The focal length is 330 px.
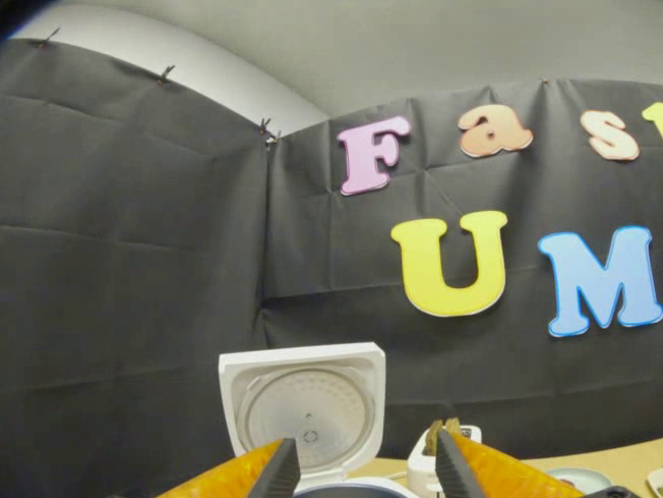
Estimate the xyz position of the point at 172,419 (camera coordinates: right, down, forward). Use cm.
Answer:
(-47.5, 52.4, 72.9)

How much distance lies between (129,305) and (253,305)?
488 mm

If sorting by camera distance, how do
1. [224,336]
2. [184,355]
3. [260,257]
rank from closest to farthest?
1. [184,355]
2. [224,336]
3. [260,257]

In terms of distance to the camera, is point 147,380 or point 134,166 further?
point 134,166

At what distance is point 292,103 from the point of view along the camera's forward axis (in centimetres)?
290.3

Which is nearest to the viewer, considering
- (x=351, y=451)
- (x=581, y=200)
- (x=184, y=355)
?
(x=351, y=451)

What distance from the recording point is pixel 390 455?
0.775 m

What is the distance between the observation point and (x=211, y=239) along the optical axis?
1.073 m

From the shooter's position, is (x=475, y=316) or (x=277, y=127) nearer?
(x=475, y=316)

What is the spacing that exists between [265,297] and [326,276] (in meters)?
0.280

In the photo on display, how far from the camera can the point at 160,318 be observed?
0.826 meters

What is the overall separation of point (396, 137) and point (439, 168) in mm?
244

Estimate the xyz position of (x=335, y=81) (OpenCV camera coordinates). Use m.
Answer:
(-0.005, -1.871, 2.801)

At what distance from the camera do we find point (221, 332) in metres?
0.997

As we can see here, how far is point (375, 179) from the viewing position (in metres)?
1.113

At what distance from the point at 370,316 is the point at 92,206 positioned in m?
0.900

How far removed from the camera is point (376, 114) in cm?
122.6

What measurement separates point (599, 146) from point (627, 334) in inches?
25.65

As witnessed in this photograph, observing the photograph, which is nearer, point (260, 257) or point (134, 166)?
point (134, 166)

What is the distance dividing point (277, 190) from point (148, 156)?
0.586 m

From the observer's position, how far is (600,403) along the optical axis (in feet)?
1.717

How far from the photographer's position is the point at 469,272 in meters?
0.832

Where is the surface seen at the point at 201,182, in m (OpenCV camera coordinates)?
(-0.470, -0.285, 1.099)
